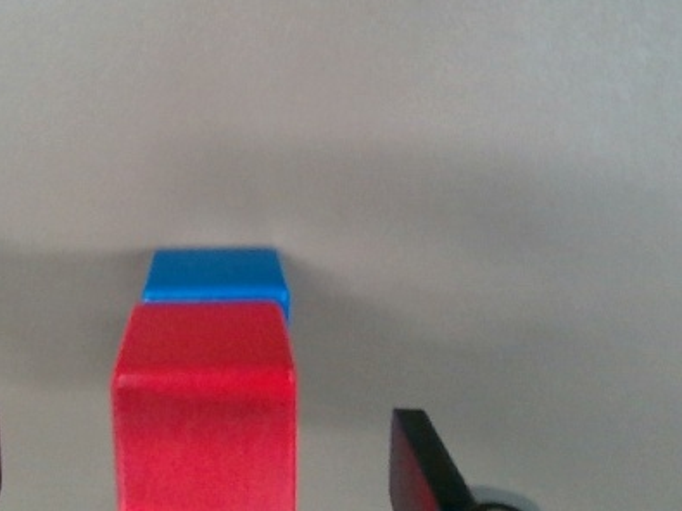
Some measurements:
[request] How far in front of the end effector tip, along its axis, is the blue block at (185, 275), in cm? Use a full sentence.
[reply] For the fingertips to be even with the blue block at (185, 275), the arm must advance 7.6 centimetres.
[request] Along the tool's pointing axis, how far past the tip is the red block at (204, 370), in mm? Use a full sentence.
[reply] The gripper's remaining advance to be level with the red block at (204, 370) is 21 millimetres.
